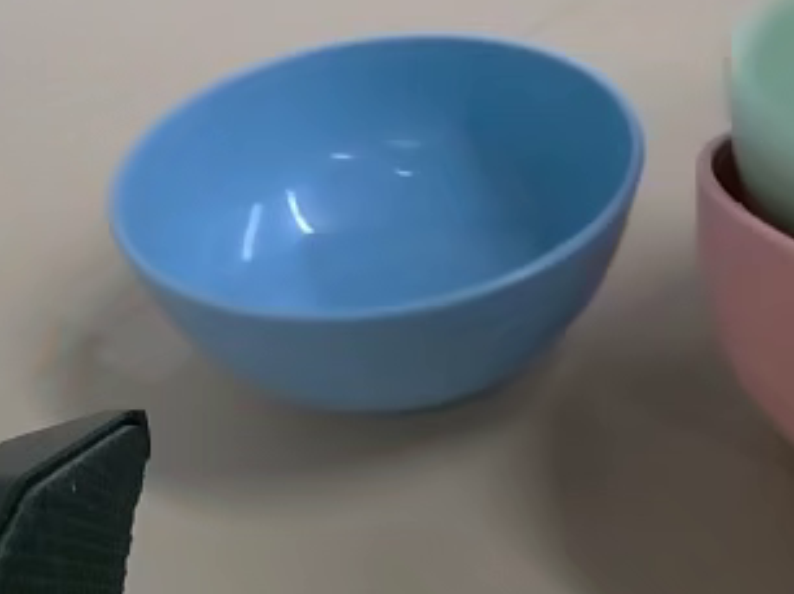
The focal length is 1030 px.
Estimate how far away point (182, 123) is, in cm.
27.3
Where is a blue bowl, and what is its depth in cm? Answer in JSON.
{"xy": [377, 221], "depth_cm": 29.4}
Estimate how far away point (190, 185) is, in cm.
26.9
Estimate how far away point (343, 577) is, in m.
0.21
